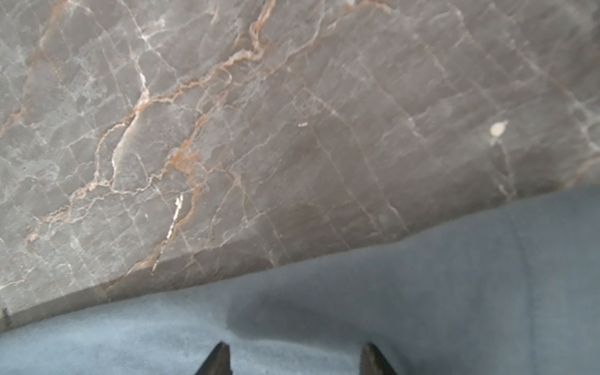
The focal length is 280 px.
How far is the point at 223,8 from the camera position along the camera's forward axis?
0.10m

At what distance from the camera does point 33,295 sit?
13.2 centimetres

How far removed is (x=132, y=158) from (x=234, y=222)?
0.05 metres

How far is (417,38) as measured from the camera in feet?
0.29

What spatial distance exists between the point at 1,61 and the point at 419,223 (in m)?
0.19

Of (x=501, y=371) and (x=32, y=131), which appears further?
(x=32, y=131)

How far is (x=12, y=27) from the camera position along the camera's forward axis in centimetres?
12.5

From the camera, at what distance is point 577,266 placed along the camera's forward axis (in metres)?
0.08

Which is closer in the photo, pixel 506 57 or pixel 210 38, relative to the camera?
pixel 506 57

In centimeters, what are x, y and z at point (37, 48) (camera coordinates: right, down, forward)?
(-11.3, -5.6, 12.2)

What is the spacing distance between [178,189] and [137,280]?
4.2cm

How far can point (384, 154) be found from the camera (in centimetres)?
9.2

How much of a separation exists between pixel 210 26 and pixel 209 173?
0.164ft

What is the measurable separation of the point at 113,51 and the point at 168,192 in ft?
0.19

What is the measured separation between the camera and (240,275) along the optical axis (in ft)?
0.35

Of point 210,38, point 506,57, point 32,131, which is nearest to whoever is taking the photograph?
point 506,57

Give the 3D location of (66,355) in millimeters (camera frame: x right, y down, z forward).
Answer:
(-108, 73, 127)

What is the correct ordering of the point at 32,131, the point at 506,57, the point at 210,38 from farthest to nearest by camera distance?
the point at 32,131 > the point at 210,38 > the point at 506,57

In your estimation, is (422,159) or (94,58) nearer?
(422,159)

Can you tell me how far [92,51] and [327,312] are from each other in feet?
0.44

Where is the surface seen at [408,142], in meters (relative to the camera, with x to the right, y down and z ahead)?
(0.034, -0.013, 0.091)

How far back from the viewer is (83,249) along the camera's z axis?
0.12m

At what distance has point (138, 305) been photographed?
4.59 inches
